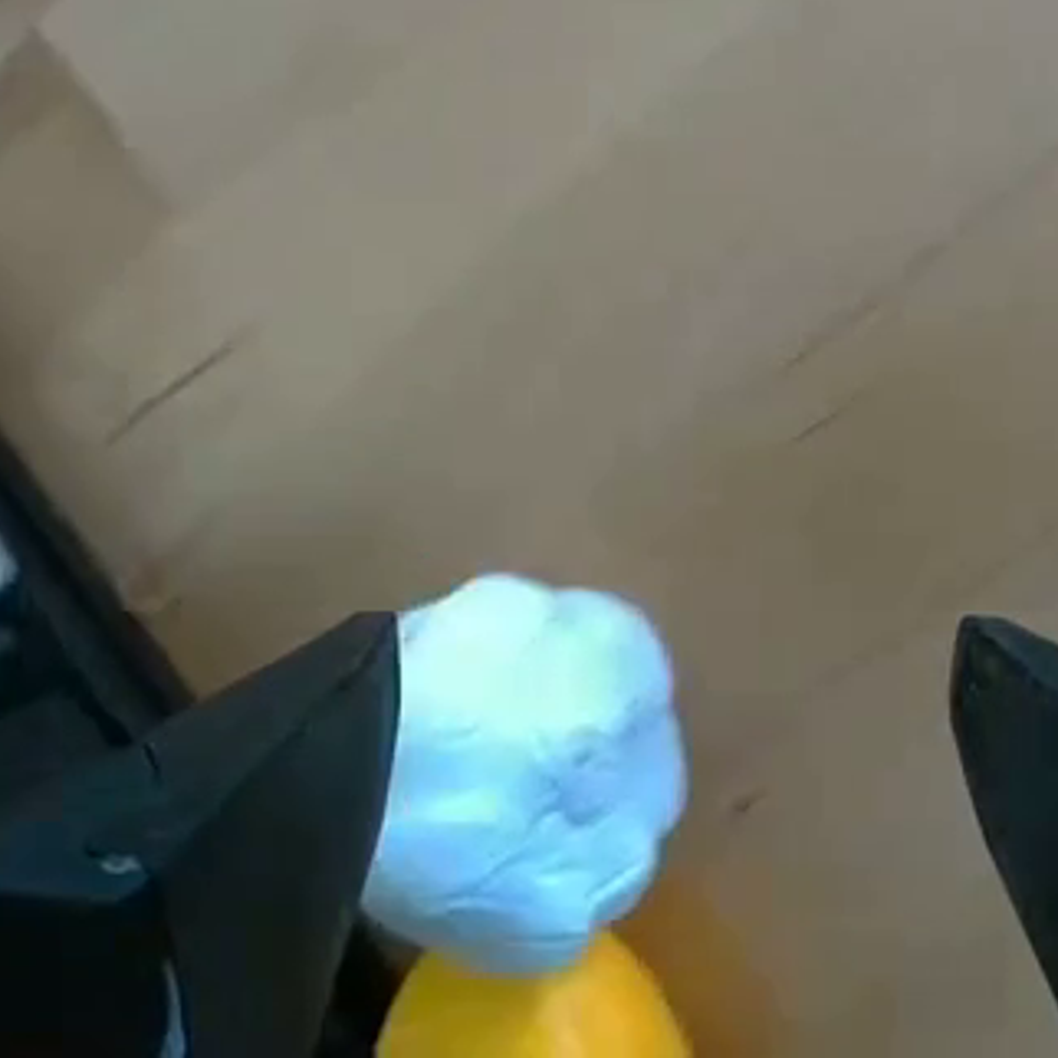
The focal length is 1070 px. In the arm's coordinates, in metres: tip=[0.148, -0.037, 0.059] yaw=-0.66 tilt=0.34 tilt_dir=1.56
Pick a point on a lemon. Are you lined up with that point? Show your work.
Lemon: pixel (527, 1003)
Spot straight below the gripper: (700, 546)
Offset right in the image: about -0.023 m
Offset up in the image: about -0.068 m
Image right, in the arm's axes = (cos(yaw), sin(yaw)) = (cos(-0.66), sin(-0.66)) = (0.790, -0.613)
Image up, in the arm's axes = (-sin(yaw), cos(yaw)) = (0.613, 0.790)
Move = offset right * image right + offset up * image up = -0.023 * (0.790, -0.613) + (-0.068) * (0.613, 0.790) = (-0.060, -0.040) m
Goal = tip + move = (0.148, -0.037) + (-0.060, -0.040) = (0.088, -0.077) m
Distance to move = sqrt((-0.060)^2 + (-0.040)^2) = 0.072 m
Lined up (within 0.02 m)? 0.072 >= 0.02, so no
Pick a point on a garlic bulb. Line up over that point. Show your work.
Garlic bulb: pixel (527, 754)
Spot straight below the gripper: (700, 546)
Offset right in the image: about -0.020 m
Offset up in the image: about -0.023 m
Image right, in the arm's axes = (cos(yaw), sin(yaw)) = (cos(-0.66), sin(-0.66)) = (0.790, -0.613)
Image up, in the arm's axes = (-sin(yaw), cos(yaw)) = (0.613, 0.790)
Move = offset right * image right + offset up * image up = -0.020 * (0.790, -0.613) + (-0.023) * (0.613, 0.790) = (-0.030, -0.006) m
Goal = tip + move = (0.148, -0.037) + (-0.030, -0.006) = (0.118, -0.043) m
Distance to move = sqrt((-0.030)^2 + (-0.006)^2) = 0.031 m
Already lined up (within 0.02 m)? 0.031 >= 0.02, so no
